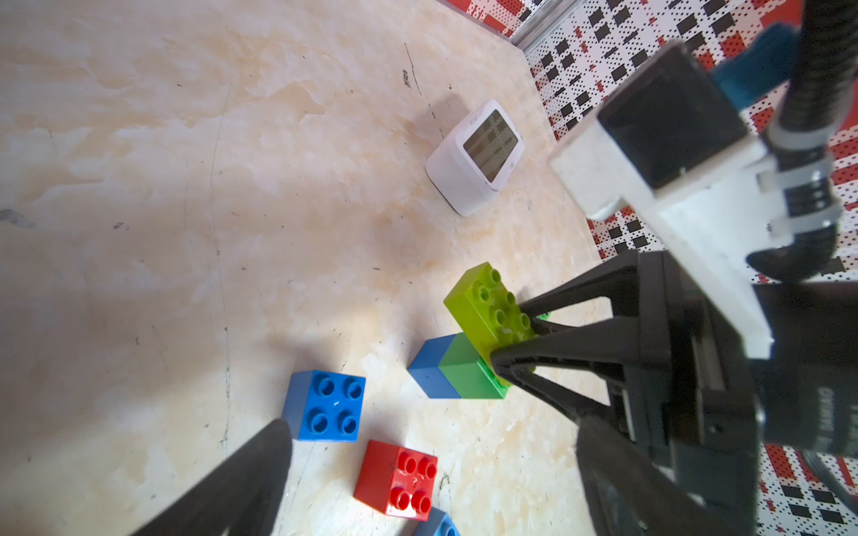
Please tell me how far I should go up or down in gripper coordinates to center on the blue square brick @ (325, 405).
Down by 4.5 cm
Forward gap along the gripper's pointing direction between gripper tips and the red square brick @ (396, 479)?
4.0 cm
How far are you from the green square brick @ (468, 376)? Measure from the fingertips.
10.5 cm
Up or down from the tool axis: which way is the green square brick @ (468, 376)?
Down
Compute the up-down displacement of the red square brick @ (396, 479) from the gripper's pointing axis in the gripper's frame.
Down by 9.3 cm
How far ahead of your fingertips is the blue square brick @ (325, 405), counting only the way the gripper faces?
4.8 cm
